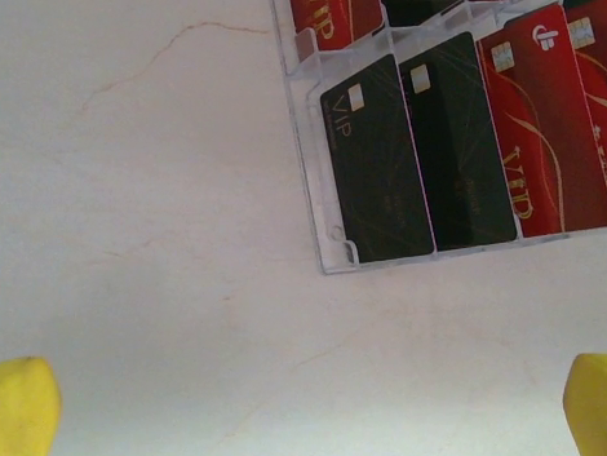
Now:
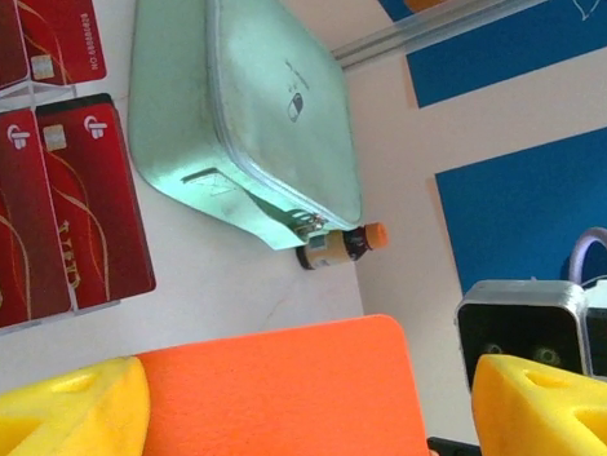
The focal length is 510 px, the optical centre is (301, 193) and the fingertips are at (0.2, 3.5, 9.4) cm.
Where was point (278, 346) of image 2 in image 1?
out of view
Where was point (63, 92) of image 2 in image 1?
out of view
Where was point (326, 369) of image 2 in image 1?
out of view
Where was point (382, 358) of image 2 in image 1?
out of view
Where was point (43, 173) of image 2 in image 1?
[576, 73]
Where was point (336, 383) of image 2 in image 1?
out of view
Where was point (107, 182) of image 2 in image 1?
out of view
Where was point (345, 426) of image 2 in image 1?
out of view
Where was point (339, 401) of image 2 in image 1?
out of view
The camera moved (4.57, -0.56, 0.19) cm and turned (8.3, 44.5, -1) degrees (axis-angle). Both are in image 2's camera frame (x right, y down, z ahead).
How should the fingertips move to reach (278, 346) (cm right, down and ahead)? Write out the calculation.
Match in image 1: out of view, so can't triangulate
Depth ≈ 10.2 cm
Right of the camera = (x - centre x) × depth / focal length = (278 - 301) × 10.2 / 510 = -0.5 cm
Down from the camera = (y - centre y) × depth / focal length = (346 - 193) × 10.2 / 510 = 3.1 cm
From the fingertips = (right, down, depth) - fingertips = (-0.5, 3.1, 10.2) - (0.2, 3.5, 9.4) = (-0.7, -0.4, 0.8) cm
Between the fingers? maybe
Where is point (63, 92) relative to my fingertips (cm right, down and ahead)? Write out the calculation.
Match in image 1: out of view, so can't triangulate
Depth ≈ 22.5 cm
Right of the camera = (x - centre x) × depth / focal length = (63 - 301) × 22.5 / 510 = -10.5 cm
Down from the camera = (y - centre y) × depth / focal length = (92 - 193) × 22.5 / 510 = -4.5 cm
From the fingertips = (right, down, depth) - fingertips = (-10.5, -4.5, 22.5) - (0.2, 3.5, 9.4) = (-10.7, -8.0, 13.1) cm
Between the fingers? no
